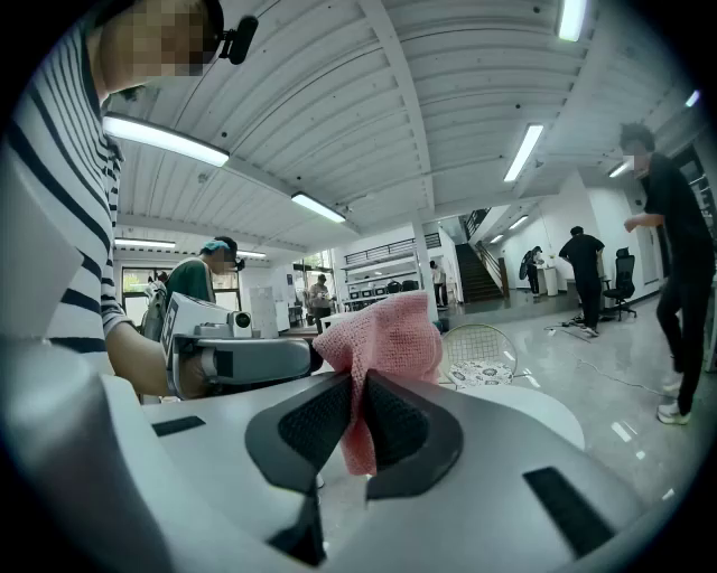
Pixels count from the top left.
So which is further, the point at 320,176 or the knitted cloth at 383,343? -> The point at 320,176
Estimate the camera's range to the point at 492,204. -> 2.89m
What distance is there between the point at 235,225 and the knitted cloth at 383,343? -> 3.91m
Where along the depth axis is the point at 227,166, counting from the camera? -> 1.30m
Is it more than 1m from the camera to the point at 235,225? (Y/N) -> Y
So how much further back is the point at 318,244 than the point at 466,410, then? -> 4.57m
